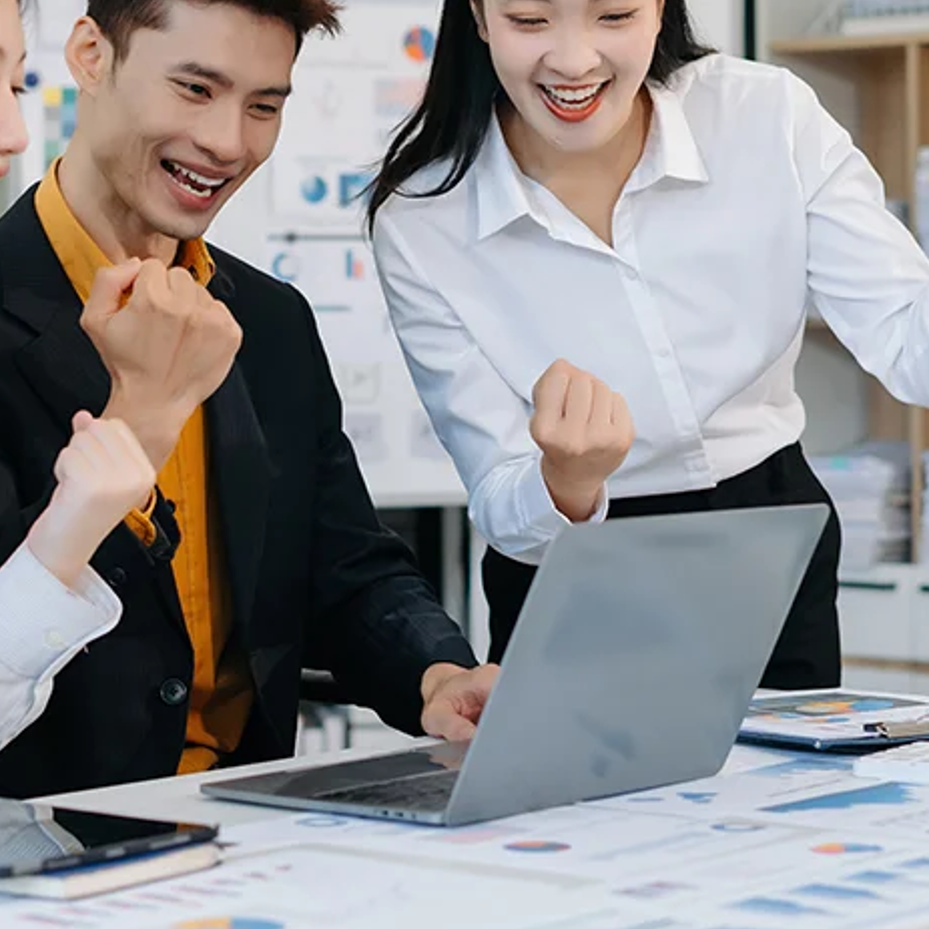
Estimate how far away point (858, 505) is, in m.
4.902
